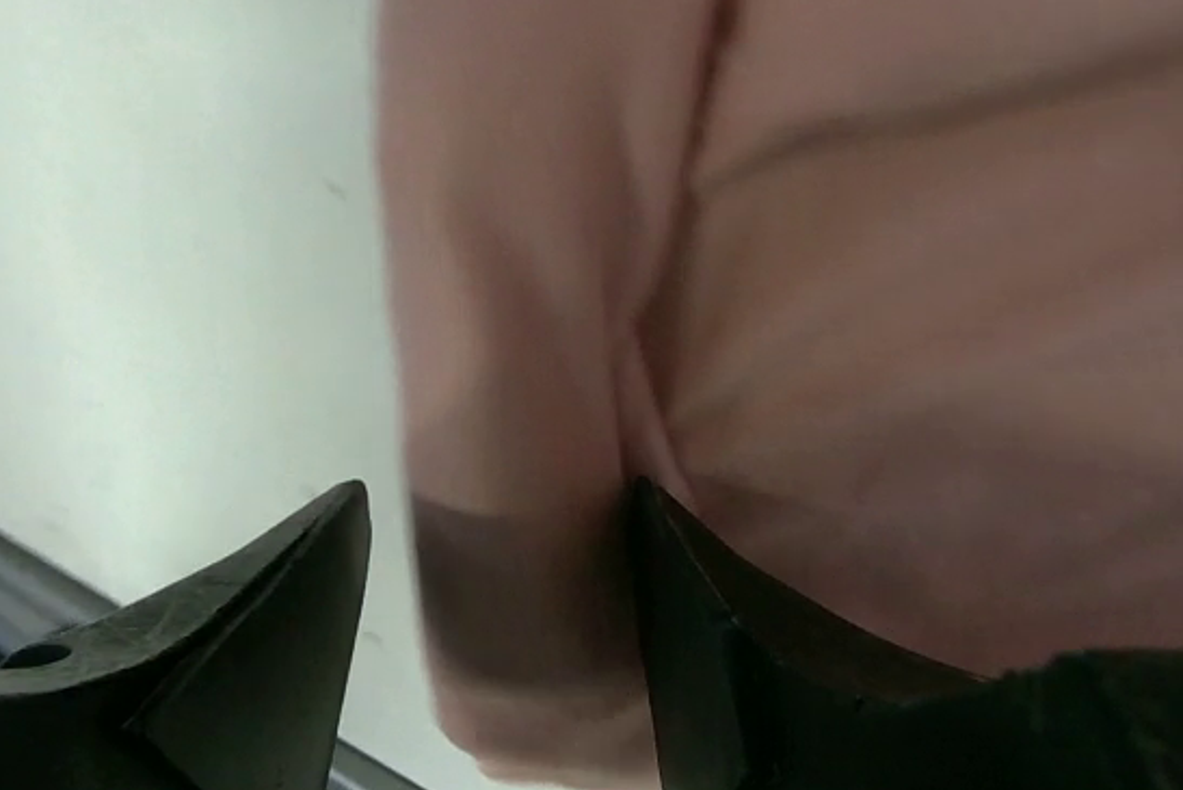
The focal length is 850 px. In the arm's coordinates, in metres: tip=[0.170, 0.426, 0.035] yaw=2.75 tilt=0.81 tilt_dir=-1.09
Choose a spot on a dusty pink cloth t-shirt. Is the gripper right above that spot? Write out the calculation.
Dusty pink cloth t-shirt: at (859, 213)
Spot straight below the gripper: (497, 508)
Gap right in the picture ≈ 0.049 m
Gap up in the picture ≈ 0.054 m
Picture right, in the arm's axes = (cos(yaw), sin(yaw)) = (cos(2.75), sin(2.75)) = (-0.924, 0.382)
Picture up, in the arm's axes = (-sin(yaw), cos(yaw)) = (-0.382, -0.924)
Move = gap right × picture right + gap up × picture up = 0.049 × (-0.924, 0.382) + 0.054 × (-0.382, -0.924) = (-0.066, -0.031) m
Goal = tip + move = (0.170, 0.426) + (-0.066, -0.031) = (0.104, 0.395) m
Distance to move = √((-0.066)² + (-0.031)²) = 0.073 m
Lined up (within 0.02 m)? 0.073 ≥ 0.02, so no
